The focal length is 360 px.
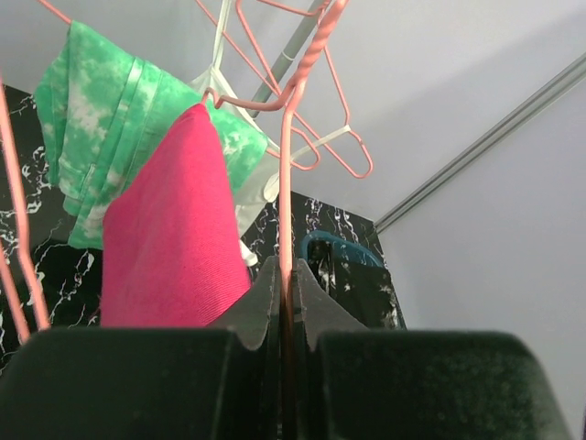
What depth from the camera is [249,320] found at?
8.3 cm

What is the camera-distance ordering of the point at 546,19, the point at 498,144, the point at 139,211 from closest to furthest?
the point at 139,211, the point at 546,19, the point at 498,144

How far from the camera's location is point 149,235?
0.290 metres

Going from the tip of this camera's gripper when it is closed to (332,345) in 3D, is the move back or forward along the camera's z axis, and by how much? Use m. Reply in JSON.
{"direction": "back", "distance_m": 0.115}

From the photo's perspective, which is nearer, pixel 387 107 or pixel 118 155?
pixel 118 155

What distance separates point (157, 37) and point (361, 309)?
26.49 inches

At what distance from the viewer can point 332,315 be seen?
3.39 inches

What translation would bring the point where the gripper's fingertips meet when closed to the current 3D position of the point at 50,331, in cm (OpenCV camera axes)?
(-2.1, -0.9, -11.5)

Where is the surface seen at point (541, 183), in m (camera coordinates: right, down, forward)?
(0.549, -0.088, 0.785)

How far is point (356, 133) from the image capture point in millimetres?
863

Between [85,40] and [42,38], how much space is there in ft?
1.235

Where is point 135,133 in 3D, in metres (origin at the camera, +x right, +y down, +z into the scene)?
(-0.179, -0.101, 0.398)

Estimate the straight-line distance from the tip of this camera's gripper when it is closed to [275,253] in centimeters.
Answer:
67.4

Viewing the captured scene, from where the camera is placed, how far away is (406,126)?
86.5 centimetres

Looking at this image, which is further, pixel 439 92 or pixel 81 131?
pixel 439 92

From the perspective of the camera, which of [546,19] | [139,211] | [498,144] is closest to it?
[139,211]

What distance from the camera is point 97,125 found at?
1.288 ft

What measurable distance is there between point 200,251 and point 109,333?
0.206 metres

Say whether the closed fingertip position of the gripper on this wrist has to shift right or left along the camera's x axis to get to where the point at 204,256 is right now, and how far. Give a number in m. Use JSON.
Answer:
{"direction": "left", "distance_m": 0.057}

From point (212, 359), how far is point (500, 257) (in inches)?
36.33

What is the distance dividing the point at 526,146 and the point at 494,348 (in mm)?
980

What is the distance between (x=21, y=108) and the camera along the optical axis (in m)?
0.664

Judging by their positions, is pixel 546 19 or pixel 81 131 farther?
pixel 546 19

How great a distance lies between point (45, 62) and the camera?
2.139ft

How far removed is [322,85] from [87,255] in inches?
21.77

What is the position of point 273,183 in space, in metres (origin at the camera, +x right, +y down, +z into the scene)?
(-0.034, -0.064, 0.581)

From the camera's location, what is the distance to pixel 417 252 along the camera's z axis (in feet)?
3.317
